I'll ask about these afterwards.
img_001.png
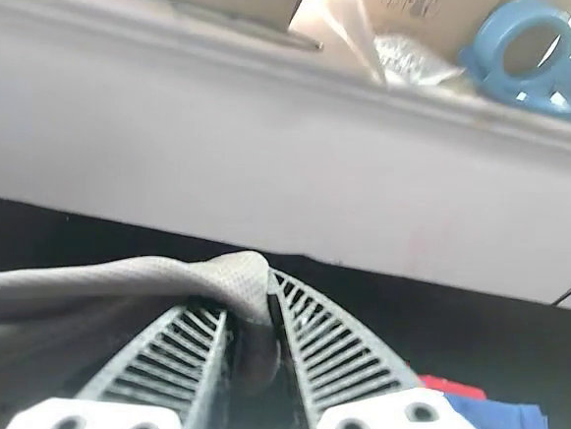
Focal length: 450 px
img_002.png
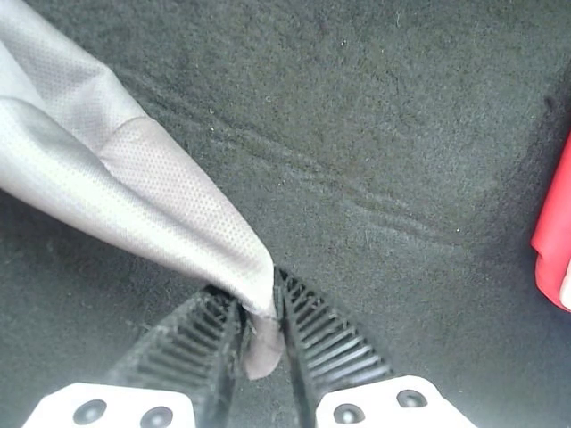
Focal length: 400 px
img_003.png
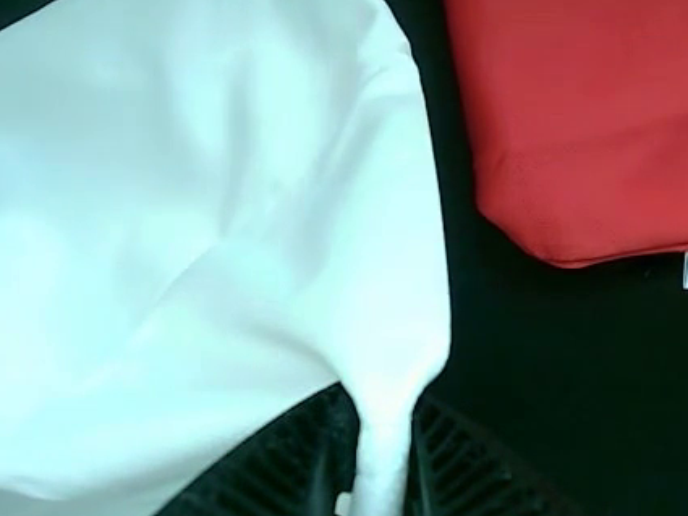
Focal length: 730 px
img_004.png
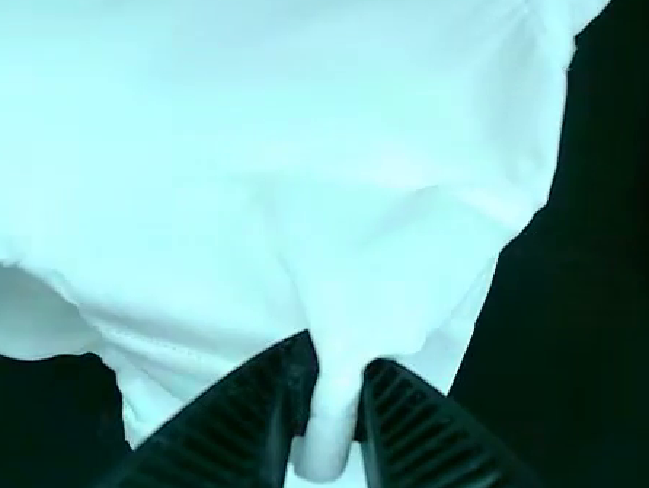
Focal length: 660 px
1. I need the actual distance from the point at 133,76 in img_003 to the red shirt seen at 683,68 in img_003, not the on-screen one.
Roughly 6.2 inches
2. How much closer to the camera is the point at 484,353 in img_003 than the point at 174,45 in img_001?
7.2 inches
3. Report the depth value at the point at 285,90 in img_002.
Roughly 7.0 inches
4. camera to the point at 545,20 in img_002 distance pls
Roughly 7.7 inches
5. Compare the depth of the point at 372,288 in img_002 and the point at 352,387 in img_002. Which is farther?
The point at 372,288 in img_002
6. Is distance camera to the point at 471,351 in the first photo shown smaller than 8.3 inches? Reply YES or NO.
NO
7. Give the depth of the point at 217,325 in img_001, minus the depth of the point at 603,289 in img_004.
-5.6 inches
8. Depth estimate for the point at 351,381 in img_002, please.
Roughly 3.3 inches
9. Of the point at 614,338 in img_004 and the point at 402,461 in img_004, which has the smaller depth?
The point at 402,461 in img_004
